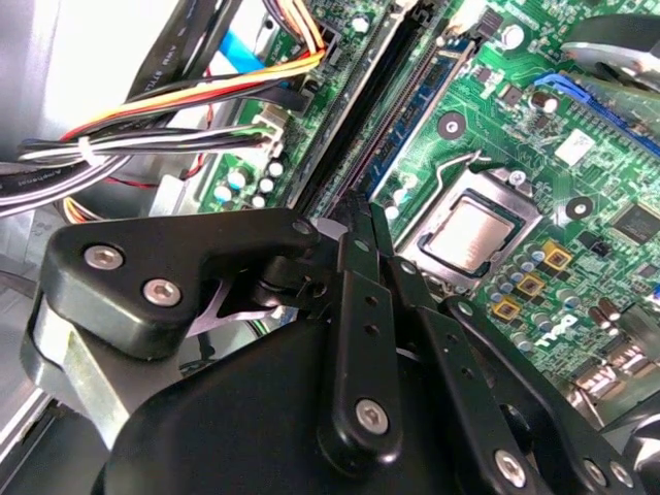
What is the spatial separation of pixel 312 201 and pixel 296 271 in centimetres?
8.5

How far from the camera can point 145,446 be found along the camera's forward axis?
0.175 ft

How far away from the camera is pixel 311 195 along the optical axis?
0.190 meters

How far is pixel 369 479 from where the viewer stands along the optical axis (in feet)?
0.207

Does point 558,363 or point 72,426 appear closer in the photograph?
point 72,426

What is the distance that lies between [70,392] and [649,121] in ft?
0.576

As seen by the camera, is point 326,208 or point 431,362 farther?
point 326,208

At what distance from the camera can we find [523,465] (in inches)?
2.72

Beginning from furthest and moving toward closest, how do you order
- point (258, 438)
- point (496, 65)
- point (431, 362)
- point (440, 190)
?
point (440, 190) > point (496, 65) > point (431, 362) > point (258, 438)

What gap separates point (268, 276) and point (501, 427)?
0.065 m

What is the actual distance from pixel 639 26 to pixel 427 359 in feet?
0.331

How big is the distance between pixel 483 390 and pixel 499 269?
0.133 metres

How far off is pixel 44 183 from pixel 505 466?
150 millimetres

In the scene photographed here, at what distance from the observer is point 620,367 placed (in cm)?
23.1

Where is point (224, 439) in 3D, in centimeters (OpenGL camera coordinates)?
(-1.5, -2.8, -5.9)

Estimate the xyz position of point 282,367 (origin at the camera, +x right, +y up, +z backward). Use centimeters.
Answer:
(-0.9, -2.3, -7.5)

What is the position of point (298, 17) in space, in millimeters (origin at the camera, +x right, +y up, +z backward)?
(-9, 68, -121)

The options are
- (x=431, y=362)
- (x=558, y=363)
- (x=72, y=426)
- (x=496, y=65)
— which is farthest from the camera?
(x=558, y=363)

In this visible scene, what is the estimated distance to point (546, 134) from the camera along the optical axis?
0.173m

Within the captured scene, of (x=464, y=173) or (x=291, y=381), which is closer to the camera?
(x=291, y=381)

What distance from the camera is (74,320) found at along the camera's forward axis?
0.072 metres

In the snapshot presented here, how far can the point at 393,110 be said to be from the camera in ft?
0.557

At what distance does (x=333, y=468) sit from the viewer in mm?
62
